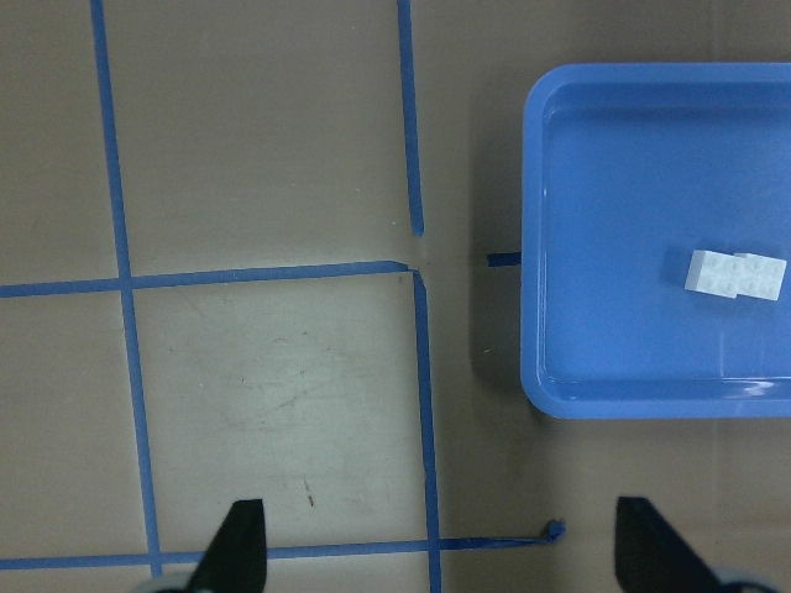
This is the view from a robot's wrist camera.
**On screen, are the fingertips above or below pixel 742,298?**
below

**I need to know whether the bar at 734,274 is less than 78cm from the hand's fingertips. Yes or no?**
yes

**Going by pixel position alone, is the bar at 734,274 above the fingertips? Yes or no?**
yes

